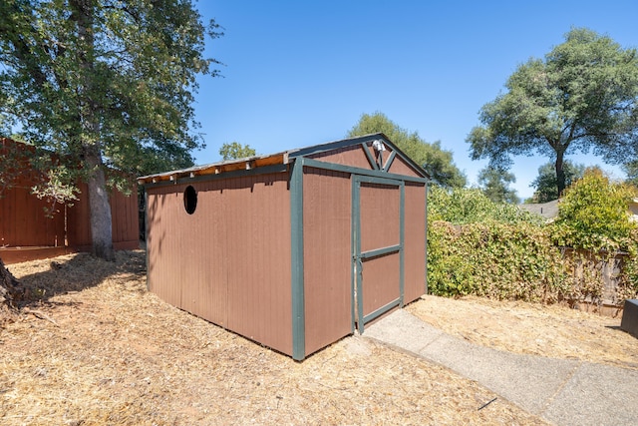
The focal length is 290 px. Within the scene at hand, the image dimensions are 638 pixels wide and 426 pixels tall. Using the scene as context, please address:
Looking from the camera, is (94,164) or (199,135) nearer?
(94,164)

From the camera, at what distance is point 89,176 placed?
637 centimetres

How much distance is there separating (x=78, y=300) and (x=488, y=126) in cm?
2410

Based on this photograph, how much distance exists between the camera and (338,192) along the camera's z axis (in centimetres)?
383

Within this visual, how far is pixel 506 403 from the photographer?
2783mm

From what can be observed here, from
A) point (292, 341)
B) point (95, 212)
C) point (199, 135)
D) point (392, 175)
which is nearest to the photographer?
point (292, 341)

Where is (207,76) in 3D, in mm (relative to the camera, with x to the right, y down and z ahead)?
(-3363, -4132, 8773)

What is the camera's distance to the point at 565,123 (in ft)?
60.6

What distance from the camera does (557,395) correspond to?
2.93 metres

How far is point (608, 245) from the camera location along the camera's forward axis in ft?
17.0

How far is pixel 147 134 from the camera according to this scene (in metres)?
7.11

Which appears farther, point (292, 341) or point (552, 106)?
point (552, 106)

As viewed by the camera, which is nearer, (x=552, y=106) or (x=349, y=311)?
(x=349, y=311)

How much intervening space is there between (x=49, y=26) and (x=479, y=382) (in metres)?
9.06

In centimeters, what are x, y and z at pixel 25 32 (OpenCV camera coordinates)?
(-533, -328, 527)

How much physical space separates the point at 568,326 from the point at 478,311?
129 centimetres

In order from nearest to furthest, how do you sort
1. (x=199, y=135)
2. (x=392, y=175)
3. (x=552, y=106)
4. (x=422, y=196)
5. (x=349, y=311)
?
(x=349, y=311), (x=392, y=175), (x=422, y=196), (x=199, y=135), (x=552, y=106)

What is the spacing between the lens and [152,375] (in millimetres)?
2896

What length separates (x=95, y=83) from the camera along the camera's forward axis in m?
5.73

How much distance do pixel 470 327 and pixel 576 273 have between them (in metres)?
2.77

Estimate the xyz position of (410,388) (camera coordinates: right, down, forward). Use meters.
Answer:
(0.93, 1.78, 2.95)

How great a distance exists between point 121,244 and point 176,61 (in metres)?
6.07

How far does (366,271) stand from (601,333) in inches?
152
